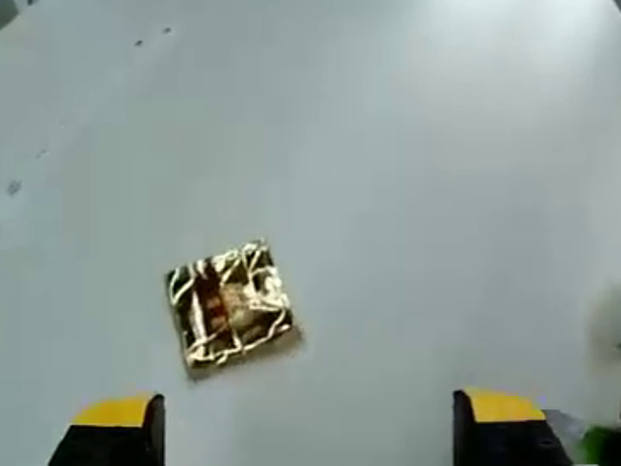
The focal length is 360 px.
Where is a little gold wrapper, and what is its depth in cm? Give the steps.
Pixel: (227, 299)
Edge pixels: (177, 327), (281, 289)
Apparent size = √((281 − 177)² + (327 − 289)²) = 111 px
Real size ≈ 6.0 cm
Distance from the camera = focal length × real size / apparent size = 360 × 6.0 / 111 = 19.5 cm
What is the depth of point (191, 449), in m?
0.154
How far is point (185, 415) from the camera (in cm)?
16.2
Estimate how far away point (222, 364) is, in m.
0.174
